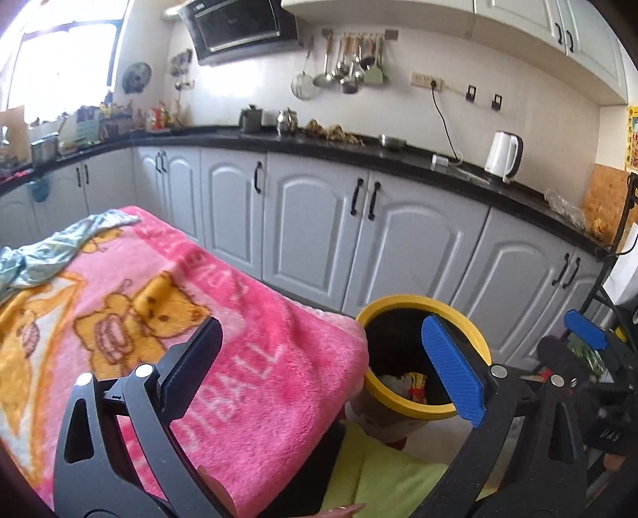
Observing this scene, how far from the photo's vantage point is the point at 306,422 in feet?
0.664

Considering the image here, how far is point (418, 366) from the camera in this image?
1.683 feet

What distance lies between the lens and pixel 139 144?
3.870 feet

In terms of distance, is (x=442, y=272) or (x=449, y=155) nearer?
(x=442, y=272)

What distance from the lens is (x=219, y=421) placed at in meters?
0.187

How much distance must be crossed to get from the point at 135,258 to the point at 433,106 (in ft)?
4.357

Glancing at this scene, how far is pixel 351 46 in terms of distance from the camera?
97.0 cm

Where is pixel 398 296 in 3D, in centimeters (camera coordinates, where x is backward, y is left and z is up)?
(-48.6, -16.4, -8.8)

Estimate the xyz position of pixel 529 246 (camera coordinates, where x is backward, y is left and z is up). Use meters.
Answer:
(-0.573, -0.675, 0.024)

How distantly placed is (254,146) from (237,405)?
86.5 cm

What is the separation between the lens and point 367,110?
43.98 inches

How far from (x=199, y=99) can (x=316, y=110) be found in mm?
1080

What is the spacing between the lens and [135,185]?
136.6 centimetres

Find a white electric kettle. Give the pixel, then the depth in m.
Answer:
[503, 156], 0.769 m

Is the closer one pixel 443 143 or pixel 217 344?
pixel 217 344

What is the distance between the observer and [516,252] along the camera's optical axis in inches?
23.68

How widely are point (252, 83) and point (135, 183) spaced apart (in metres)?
1.080

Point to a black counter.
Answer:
[399,157]

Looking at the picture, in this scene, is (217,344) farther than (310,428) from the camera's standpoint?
No
